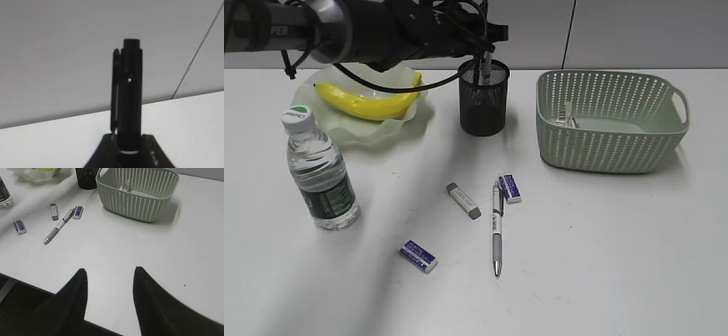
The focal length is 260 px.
(1) distance camera the surface at <93, 80>
Solution: 28.8 centimeters
(2) distance camera the dark pen seen at <129, 93>
Solution: 11.8 centimeters
(3) distance camera the surface at <220, 27>
Solution: 29.9 centimeters
(4) distance camera the surface at <157, 102>
Solution: 35.1 centimeters
(5) distance camera the surface at <45, 62>
Solution: 25.1 centimeters
(6) distance camera the surface at <14, 83>
Solution: 25.0 centimeters
(7) Checking: how far is the surface at <84, 2> from my camera right now?
Solution: 22.4 centimeters
